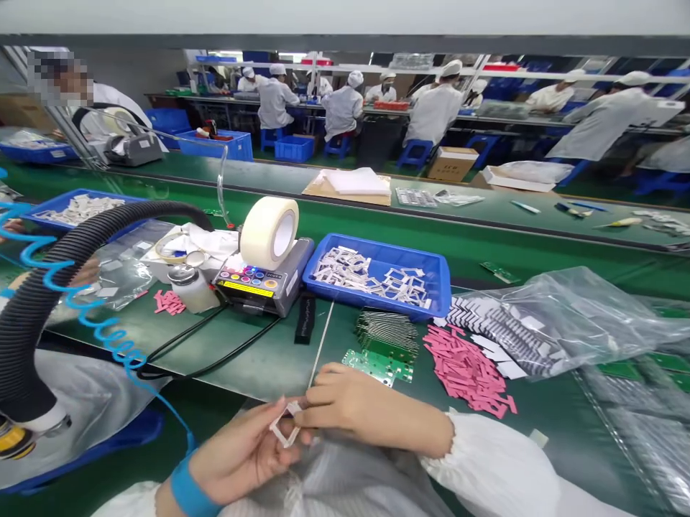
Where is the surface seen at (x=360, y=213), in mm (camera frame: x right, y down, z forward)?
(44, -186, 721)

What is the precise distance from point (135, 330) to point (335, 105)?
3670mm

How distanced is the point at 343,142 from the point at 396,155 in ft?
2.699

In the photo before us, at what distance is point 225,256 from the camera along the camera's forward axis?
0.364 meters

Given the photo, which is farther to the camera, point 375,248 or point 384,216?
point 384,216

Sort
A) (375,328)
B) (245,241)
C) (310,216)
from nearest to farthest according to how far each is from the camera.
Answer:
(245,241) < (375,328) < (310,216)

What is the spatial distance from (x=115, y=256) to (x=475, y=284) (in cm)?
109.1

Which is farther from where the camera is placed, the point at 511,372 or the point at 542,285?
the point at 542,285

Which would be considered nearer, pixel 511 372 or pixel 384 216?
pixel 511 372

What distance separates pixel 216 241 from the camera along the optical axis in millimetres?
375

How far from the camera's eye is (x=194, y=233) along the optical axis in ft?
1.135

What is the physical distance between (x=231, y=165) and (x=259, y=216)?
1011 millimetres

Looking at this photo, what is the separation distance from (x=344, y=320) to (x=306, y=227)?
1.321 feet

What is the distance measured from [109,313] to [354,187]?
2.832 ft

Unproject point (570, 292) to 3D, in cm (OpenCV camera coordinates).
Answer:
(38.5, 7.9, 50.1)

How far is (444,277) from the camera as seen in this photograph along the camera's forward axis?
0.471 m

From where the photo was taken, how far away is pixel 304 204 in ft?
2.232

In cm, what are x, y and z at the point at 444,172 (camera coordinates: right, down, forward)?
(118.9, -141.7, 311.5)

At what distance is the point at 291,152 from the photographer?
2.929m

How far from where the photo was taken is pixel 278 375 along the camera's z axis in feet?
1.081

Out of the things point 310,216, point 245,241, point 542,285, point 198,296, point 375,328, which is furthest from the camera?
point 310,216

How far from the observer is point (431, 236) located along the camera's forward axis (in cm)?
79.3

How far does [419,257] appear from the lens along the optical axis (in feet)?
1.763
